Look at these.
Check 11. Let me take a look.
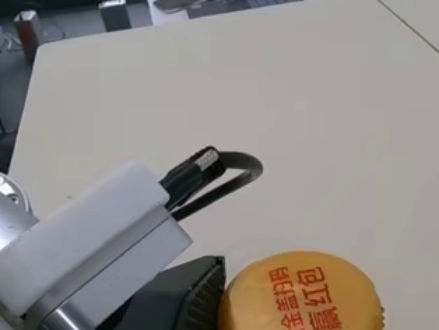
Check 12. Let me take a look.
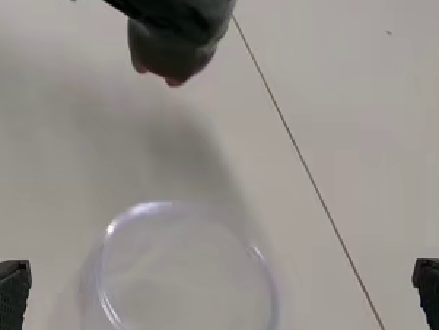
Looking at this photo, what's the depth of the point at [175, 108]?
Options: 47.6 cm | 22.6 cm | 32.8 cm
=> 47.6 cm
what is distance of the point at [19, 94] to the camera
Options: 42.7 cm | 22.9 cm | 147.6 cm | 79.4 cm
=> 42.7 cm
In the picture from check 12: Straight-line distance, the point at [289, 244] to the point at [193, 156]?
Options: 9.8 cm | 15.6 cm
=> 9.8 cm
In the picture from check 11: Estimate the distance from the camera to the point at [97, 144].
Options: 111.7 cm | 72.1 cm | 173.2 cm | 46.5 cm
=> 46.5 cm
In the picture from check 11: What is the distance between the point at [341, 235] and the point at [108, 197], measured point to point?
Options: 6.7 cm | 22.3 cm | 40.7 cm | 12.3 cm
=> 22.3 cm
